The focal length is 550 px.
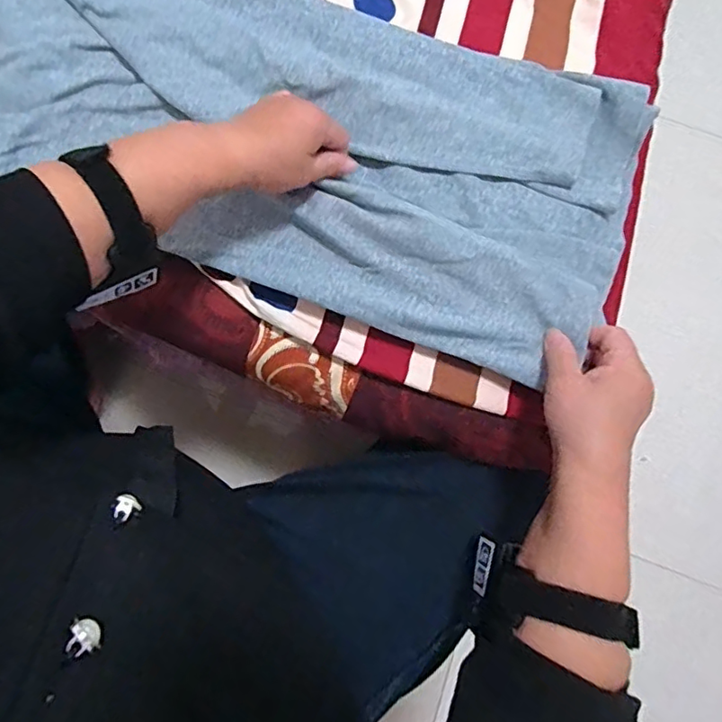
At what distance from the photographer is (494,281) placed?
43.7 cm

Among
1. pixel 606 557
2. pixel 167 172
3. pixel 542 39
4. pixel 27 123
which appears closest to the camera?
pixel 167 172

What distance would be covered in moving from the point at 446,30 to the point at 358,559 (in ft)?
1.531

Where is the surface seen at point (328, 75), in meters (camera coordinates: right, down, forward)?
(-0.027, -0.242, 0.440)

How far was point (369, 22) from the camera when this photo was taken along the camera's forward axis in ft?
1.485

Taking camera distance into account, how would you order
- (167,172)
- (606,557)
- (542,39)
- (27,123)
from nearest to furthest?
(167,172), (606,557), (27,123), (542,39)

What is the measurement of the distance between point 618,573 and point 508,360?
0.498 feet

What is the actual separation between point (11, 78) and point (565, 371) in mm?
516

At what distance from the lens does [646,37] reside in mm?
500

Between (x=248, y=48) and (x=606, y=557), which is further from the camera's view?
(x=248, y=48)

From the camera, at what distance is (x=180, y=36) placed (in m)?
0.440

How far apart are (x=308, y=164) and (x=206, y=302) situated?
15.0 cm

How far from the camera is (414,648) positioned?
465 millimetres

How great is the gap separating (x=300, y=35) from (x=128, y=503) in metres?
0.407

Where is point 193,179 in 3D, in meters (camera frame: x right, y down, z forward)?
(-0.107, -0.117, 0.336)

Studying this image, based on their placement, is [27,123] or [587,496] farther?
[27,123]

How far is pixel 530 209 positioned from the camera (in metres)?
0.461

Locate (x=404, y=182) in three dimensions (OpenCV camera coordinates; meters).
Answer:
(0.036, -0.152, 0.457)

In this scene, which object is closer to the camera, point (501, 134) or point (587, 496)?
point (587, 496)

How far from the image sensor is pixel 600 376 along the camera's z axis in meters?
0.394

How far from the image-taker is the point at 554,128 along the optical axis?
18.17 inches

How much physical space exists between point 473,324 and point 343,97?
0.721ft

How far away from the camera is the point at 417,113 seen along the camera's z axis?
451mm
